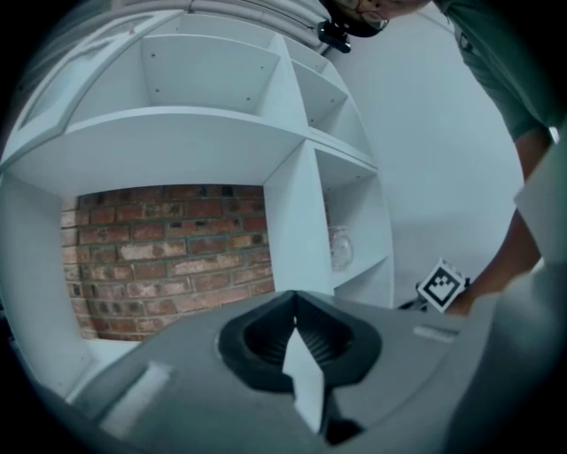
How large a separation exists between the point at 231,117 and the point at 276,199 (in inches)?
8.19

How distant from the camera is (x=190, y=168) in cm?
24.4

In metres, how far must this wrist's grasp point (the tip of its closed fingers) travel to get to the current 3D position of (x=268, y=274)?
0.398

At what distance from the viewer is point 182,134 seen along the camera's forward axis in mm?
145

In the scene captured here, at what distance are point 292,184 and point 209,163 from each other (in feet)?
0.598

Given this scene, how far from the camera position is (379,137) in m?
0.560

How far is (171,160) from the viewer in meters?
0.197

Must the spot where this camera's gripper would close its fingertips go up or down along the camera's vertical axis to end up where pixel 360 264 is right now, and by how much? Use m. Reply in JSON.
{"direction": "down", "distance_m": 0.037}

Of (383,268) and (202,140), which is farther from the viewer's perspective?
(383,268)

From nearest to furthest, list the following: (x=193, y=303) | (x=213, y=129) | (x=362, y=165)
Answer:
(x=213, y=129), (x=362, y=165), (x=193, y=303)

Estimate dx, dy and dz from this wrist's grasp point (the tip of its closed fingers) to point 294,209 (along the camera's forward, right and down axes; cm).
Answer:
(15.5, 0.2, -8.3)

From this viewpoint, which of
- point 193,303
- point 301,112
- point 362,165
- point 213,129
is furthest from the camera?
point 193,303

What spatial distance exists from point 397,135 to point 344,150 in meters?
0.542

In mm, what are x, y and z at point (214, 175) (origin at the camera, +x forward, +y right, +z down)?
(298, -186, -124)

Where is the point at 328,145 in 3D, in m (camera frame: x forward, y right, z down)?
(0.237, 0.077, -0.156)

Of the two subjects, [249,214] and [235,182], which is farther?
[249,214]

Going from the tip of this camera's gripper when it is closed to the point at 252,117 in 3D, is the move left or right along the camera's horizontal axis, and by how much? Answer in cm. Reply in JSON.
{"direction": "left", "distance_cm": 6.2}

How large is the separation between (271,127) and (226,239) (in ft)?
1.176

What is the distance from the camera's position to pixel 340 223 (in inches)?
19.16

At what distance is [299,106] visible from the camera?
215 mm

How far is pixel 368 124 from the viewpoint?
0.596 meters

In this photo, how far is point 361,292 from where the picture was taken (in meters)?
0.415

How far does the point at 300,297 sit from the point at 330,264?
0.119 metres

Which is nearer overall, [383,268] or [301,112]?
[301,112]

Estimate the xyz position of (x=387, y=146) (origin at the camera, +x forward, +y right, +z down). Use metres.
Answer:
(0.536, 0.501, -0.398)

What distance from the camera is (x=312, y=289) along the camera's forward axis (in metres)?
0.235

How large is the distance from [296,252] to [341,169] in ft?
0.771
